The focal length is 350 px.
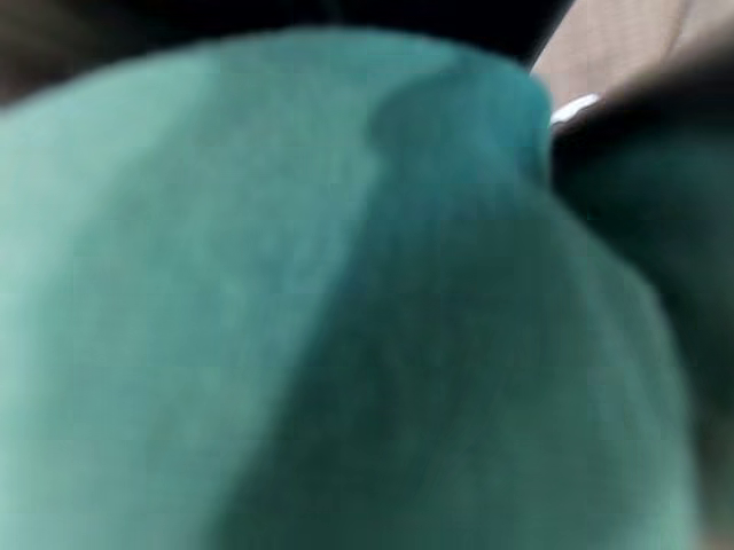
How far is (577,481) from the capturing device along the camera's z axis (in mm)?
40

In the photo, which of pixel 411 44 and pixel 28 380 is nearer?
pixel 28 380

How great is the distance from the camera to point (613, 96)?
6.5cm

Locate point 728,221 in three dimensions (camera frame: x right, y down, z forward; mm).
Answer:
(53, -10, 48)

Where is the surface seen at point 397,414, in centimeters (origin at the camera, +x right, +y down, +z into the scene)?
(0.5, 1.4, 3.9)

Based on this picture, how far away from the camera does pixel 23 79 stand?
0.072 metres

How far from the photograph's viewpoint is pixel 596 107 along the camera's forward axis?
6.6 centimetres

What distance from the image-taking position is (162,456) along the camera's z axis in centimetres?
3.4

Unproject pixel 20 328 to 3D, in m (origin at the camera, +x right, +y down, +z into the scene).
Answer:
(-0.035, 0.004, 0.036)

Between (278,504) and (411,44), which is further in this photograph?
(411,44)

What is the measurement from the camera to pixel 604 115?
0.208 ft

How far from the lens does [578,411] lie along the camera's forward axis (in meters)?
0.043

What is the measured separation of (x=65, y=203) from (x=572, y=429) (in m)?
0.067

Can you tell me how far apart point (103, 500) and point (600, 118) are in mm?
91

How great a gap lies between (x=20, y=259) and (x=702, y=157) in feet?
0.399

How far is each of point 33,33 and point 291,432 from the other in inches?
3.77

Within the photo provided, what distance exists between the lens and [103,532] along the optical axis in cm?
3.0

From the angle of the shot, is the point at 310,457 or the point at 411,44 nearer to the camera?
the point at 310,457

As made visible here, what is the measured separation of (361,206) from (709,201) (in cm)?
7.5

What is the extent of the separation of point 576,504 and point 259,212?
0.051 m

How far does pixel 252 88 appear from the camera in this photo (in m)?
0.051
